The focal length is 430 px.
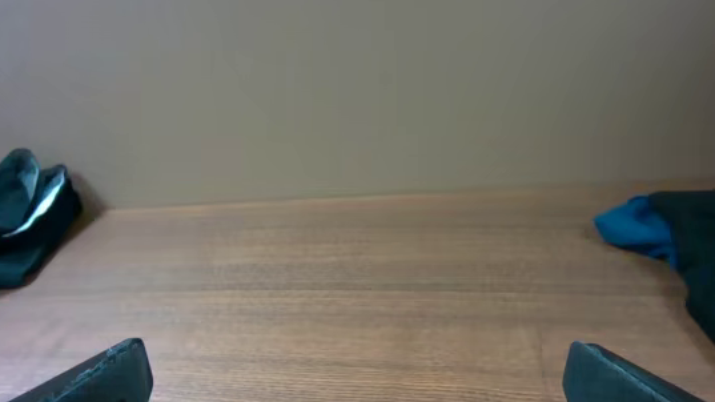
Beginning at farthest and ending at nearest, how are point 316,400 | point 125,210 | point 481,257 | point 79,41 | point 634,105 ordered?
1. point 125,210
2. point 79,41
3. point 634,105
4. point 481,257
5. point 316,400

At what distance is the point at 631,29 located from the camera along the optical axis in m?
0.484

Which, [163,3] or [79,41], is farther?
[79,41]

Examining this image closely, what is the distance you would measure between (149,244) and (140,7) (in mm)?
312

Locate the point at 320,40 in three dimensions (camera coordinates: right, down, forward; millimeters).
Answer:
(-47, -203, 547)

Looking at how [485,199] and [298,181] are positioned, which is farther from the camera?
[298,181]

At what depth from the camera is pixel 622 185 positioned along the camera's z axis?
0.560 metres

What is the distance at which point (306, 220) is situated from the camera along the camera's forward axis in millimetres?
598

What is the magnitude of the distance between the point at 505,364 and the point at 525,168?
33.2 cm

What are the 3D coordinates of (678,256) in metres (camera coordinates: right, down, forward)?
(0.288, 0.050, 0.378)

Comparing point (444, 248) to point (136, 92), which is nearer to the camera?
point (444, 248)

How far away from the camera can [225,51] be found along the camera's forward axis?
573 mm

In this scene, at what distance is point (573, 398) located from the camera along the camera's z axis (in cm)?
9.1

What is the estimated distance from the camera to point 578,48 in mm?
502

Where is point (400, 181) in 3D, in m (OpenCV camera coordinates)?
(0.062, -0.028, 0.626)

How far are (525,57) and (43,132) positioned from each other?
2.356 ft

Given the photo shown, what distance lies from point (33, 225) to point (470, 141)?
61.7cm

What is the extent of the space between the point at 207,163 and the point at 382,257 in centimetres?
33.4

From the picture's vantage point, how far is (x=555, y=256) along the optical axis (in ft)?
1.449

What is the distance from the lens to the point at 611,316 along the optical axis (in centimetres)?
35.5

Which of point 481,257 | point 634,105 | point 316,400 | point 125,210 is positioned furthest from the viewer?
point 125,210

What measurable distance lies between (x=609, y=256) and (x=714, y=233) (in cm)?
8.8

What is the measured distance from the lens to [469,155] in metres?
0.590
